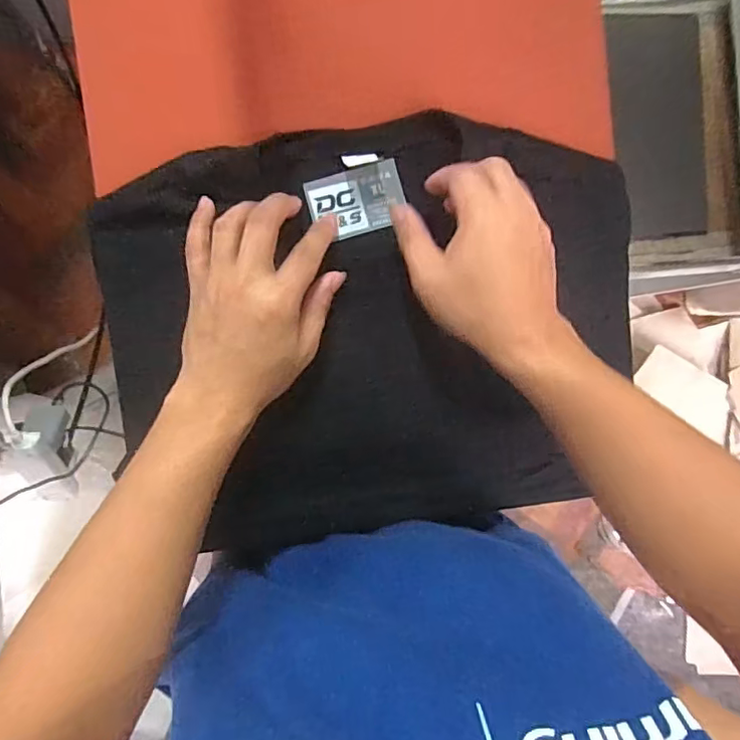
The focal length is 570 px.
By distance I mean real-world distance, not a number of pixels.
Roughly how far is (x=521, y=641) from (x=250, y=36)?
436mm

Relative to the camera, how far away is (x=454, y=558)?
0.353 m

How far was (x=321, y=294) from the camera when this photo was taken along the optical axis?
0.399 m

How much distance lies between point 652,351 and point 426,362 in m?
1.126

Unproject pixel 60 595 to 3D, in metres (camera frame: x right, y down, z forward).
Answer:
(-0.171, 0.125, 0.313)

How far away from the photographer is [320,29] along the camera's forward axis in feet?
1.436

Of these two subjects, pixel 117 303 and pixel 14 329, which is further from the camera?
pixel 14 329

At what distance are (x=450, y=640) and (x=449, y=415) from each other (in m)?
0.190

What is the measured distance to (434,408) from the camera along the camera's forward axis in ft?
1.455

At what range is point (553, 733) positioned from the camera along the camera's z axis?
20.7 centimetres

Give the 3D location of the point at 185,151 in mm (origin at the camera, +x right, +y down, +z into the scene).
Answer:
(-133, -157, 407)

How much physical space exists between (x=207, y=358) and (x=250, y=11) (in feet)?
0.871

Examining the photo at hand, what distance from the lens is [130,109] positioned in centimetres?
40.4

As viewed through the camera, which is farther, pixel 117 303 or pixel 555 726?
pixel 117 303

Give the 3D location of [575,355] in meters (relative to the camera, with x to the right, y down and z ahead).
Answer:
(0.125, -0.009, 0.343)

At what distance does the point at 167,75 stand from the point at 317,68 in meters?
0.110

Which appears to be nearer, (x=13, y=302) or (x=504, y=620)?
(x=504, y=620)

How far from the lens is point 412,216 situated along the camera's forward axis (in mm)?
378

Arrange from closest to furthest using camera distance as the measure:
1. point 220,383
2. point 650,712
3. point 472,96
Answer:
point 650,712, point 220,383, point 472,96

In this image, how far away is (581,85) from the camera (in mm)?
453

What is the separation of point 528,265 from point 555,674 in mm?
218

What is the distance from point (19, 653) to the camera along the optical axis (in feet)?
0.973

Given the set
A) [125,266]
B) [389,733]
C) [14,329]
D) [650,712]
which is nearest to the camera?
[650,712]
